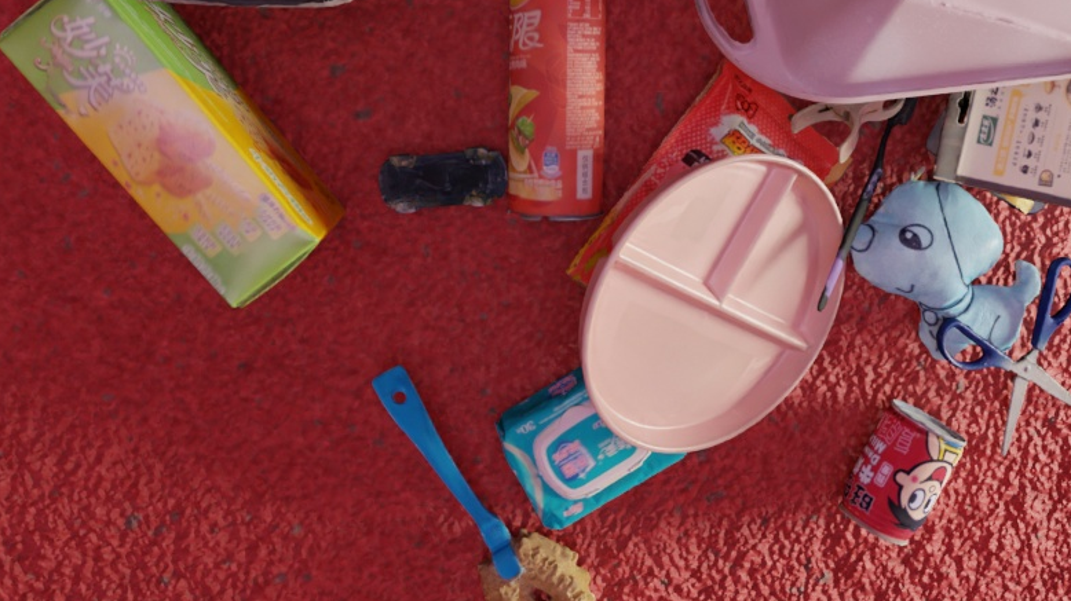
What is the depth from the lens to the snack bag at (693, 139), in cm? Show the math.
Edges: (743, 72), (580, 283)
Real size parallel to the image plane: about 19.6 cm
Size in the image = sqrt((743 - 580)^2 + (283 - 72)^2) = 267 px
Focal length: about 1260 px
Distance from the camera = focal length * real size / size in the image = 1260 * 19.6 / 267 = 92.5 cm
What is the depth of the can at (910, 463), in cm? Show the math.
Edges: (933, 417), (868, 532)
Real size parallel to the image plane: about 10.2 cm
Size in the image = sqrt((933 - 868)^2 + (532 - 417)^2) = 132 px
Distance from the camera = focal length * real size / size in the image = 1260 * 10.2 / 132 = 97.4 cm
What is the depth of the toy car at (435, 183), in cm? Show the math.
Edges: (378, 186), (507, 173)
Real size parallel to the image plane: about 9.3 cm
Size in the image = sqrt((507 - 378)^2 + (186 - 173)^2) = 130 px
Distance from the camera = focal length * real size / size in the image = 1260 * 9.3 / 130 = 90.1 cm
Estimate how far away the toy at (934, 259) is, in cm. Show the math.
Edges: (886, 195), (1016, 341)
Real size parallel to the image plane: about 14.9 cm
Size in the image = sqrt((1016 - 886)^2 + (341 - 195)^2) = 195 px
Distance from the camera = focal length * real size / size in the image = 1260 * 14.9 / 195 = 96.3 cm
